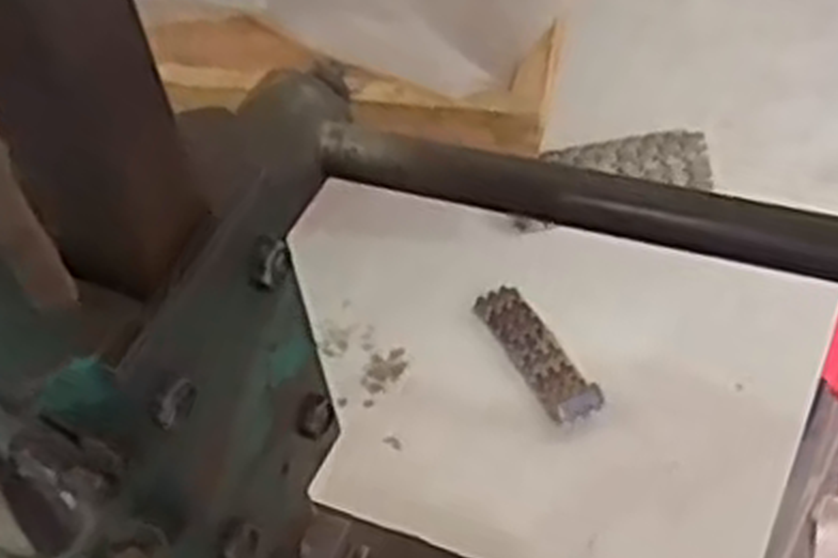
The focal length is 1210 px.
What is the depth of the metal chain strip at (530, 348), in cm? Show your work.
Edges: (491, 289), (585, 422)
Actual size: about 6.7 cm
Size in the image = sqrt((585 - 491)^2 + (422 - 289)^2) = 163 px
Depth = focal length * actual size / size in the image = 1210 * 6.7 / 163 = 49.7 cm
